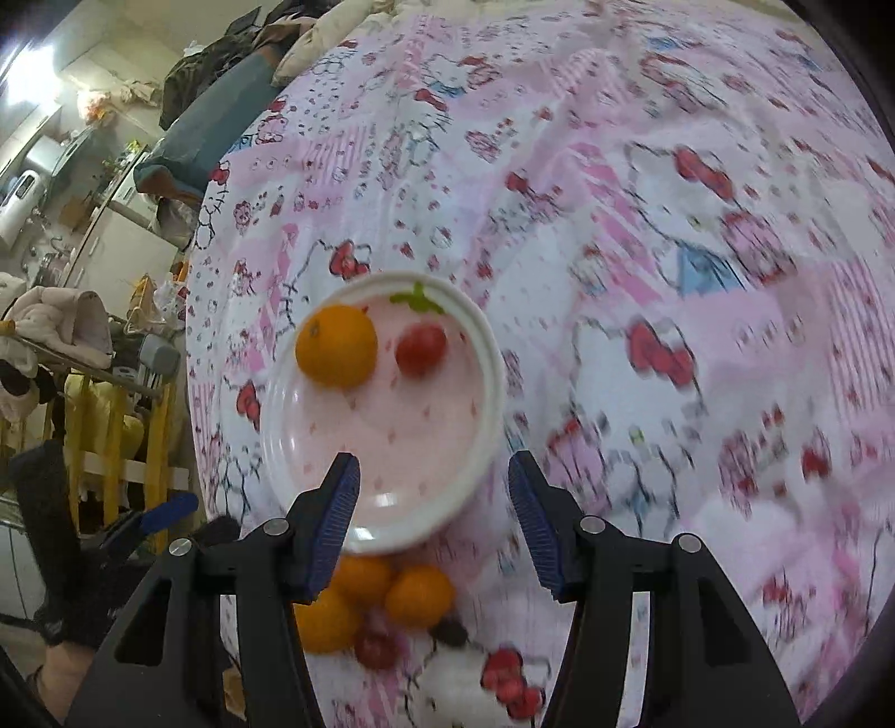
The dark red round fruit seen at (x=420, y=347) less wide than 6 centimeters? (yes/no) Yes.
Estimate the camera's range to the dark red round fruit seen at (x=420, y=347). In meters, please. Around 0.222 meters.
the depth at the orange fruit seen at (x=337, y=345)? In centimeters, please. Around 22.6 centimeters.
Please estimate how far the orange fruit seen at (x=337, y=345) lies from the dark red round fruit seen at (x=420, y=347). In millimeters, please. Around 57 millimeters.
